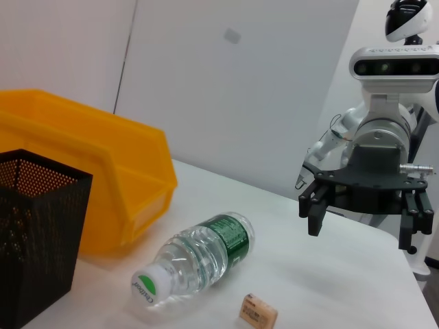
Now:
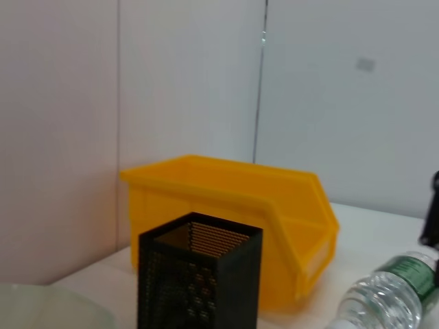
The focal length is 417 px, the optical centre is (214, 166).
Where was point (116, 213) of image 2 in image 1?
out of view
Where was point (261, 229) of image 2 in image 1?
[91, 175]
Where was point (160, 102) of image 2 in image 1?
[9, 24]
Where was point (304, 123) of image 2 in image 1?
[169, 82]
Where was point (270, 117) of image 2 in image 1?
[136, 68]
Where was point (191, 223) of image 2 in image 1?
[20, 161]
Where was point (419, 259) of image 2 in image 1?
[236, 219]
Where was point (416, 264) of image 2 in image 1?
[232, 222]
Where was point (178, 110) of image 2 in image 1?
[31, 38]
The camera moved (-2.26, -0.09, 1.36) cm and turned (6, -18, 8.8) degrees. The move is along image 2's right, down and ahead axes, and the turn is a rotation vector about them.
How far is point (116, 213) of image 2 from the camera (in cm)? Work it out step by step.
In image 1: out of view, so can't triangulate
Depth by eye ~ 54.3 cm
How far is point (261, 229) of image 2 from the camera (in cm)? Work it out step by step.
In image 1: (91, 175)
Lens distortion: small
Corrected for the turn = (91, 175) rotated by (-6, 18, -8.8) degrees = (231, 226)
Shift in x = 231 - 261 = -30 px
Pixels from centre = 231 - 214 = 17 px
Depth = (focal length * move right - pixels from centre * move ahead) / shift = (417 * (-2.26) - 17 * 1.36) / (-30) = (-942.42 - 23.12) / (-30) = -965.54 / (-30) = 32.2 cm
